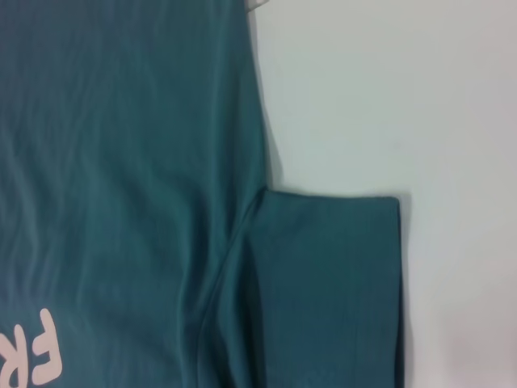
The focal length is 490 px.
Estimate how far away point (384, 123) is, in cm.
26.7
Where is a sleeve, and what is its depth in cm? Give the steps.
Location: (331, 283)
Edges: (216, 289), (400, 289)
Apparent span = 400 - 216 = 184 px
True span ≈ 10.3 cm
Distance = focal length * true span / apparent span = 490 * 10.3 / 184 = 27.4 cm
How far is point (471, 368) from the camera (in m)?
0.21
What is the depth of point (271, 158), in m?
0.30
